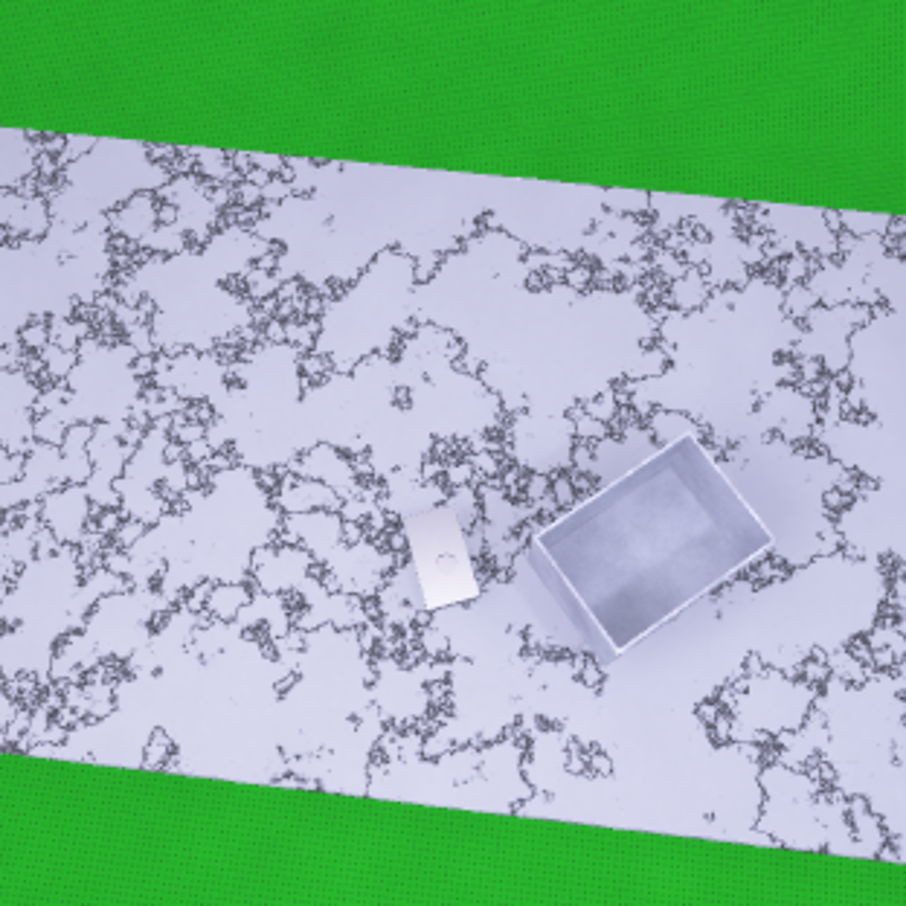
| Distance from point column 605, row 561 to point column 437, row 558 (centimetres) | 17 cm |
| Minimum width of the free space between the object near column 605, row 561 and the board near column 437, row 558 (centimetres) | 6 cm |
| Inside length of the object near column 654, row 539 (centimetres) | 18 cm |
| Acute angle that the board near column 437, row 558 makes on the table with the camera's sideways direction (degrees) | 74° |
